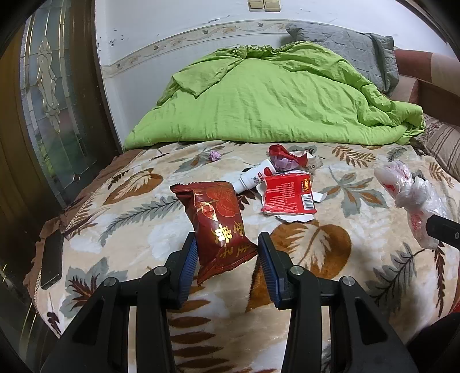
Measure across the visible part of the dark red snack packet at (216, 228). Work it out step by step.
Real size ≈ 6.2 cm
Edge pixels: (203, 182), (228, 271)
Size in pixels = √((228 − 203)² + (271 − 182)²) = 92 px
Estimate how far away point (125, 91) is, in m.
0.871
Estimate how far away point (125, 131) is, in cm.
101.0
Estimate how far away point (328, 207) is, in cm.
26.1
